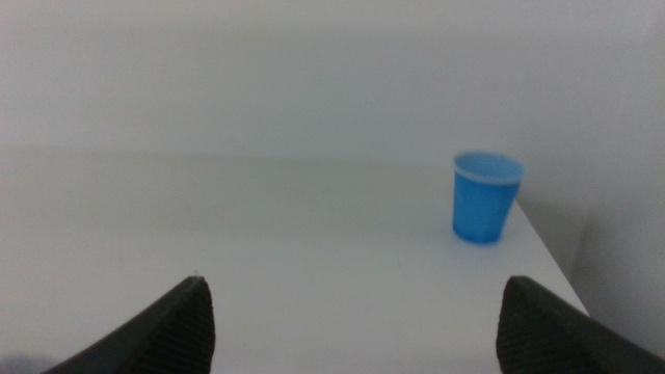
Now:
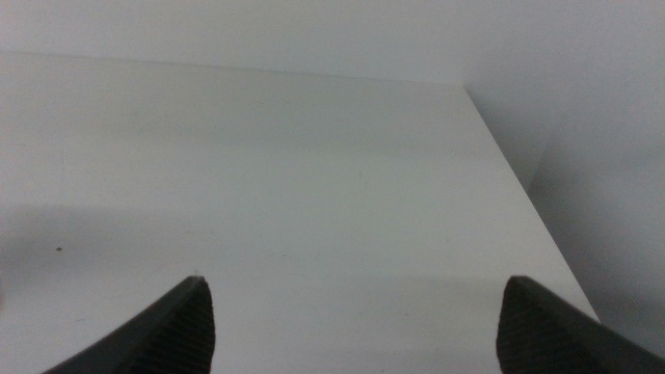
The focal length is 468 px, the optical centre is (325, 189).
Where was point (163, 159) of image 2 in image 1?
[213, 271]
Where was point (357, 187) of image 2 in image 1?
[399, 294]
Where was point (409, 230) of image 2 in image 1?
[455, 338]
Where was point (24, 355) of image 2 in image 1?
out of view
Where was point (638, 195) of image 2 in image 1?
out of view
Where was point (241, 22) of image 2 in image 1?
[284, 140]
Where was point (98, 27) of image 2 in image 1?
[158, 151]
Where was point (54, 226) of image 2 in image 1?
hidden
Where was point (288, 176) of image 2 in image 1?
[330, 284]
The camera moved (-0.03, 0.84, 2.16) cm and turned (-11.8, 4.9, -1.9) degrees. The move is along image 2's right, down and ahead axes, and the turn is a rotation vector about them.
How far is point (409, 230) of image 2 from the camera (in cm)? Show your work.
Match in image 1: (455, 338)
Lens distortion: small
Without the rotation = (455, 338) rotated by (11.8, -4.9, 1.9) degrees = (405, 238)
Parallax in y = 238 - 230 = 8 px, too small to triangulate
Estimated depth: about 37.3 cm
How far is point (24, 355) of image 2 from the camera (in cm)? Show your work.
Match in image 1: out of view, so can't triangulate
Estimated depth: about 25.5 cm
